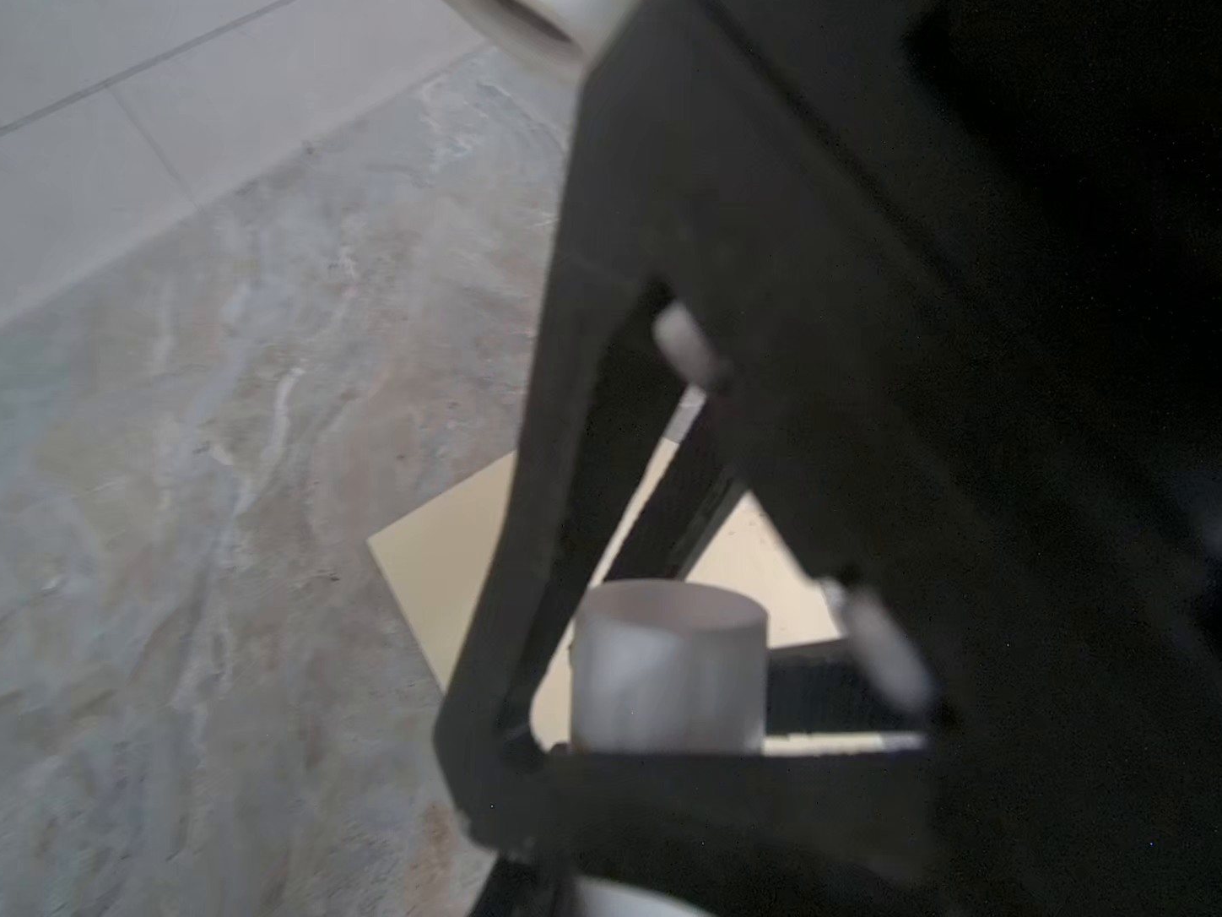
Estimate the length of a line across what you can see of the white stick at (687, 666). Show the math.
Real size: about 2.4 cm
Opposite edges: (571, 665), (765, 667)
Size in the image = sqrt((765 - 571)^2 + (667 - 665)^2) = 194 px
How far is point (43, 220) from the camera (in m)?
0.363
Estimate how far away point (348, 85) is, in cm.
46.7
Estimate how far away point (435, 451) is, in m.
0.302
